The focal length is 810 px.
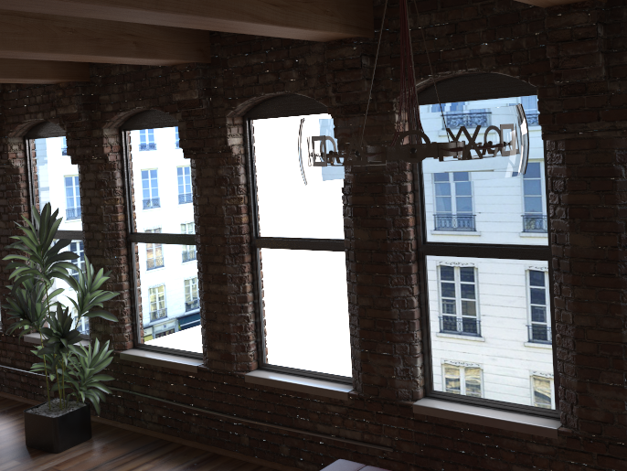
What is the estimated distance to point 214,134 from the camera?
245 inches

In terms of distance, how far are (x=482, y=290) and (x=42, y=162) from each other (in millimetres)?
4718

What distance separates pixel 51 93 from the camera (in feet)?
24.1

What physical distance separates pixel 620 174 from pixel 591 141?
0.77 feet

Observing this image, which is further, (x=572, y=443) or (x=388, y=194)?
(x=388, y=194)

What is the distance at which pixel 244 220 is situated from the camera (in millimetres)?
6343

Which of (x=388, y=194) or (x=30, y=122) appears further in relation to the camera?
(x=30, y=122)

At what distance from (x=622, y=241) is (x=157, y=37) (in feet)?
11.0

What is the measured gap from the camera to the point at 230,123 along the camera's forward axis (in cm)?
618

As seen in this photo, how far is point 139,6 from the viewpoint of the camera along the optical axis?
11.9 feet

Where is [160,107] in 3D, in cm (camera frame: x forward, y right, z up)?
(654, -126, 105)

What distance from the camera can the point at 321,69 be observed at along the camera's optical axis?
557cm

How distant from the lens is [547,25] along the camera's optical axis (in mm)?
4476

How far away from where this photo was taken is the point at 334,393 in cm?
591

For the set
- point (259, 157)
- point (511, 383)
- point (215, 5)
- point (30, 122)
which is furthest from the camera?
point (30, 122)

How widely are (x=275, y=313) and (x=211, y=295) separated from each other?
1.81 ft

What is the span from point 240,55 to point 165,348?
2.72m

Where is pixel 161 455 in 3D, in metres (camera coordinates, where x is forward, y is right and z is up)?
(6.66, -1.24, -1.78)

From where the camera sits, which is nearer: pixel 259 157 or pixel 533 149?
pixel 533 149

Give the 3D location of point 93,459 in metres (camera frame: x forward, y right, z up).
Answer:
(6.63, -1.79, -1.82)

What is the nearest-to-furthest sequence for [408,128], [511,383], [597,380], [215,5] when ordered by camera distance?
[408,128]
[215,5]
[597,380]
[511,383]

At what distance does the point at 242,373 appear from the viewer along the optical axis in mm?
6437

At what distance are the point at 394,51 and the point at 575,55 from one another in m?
1.20
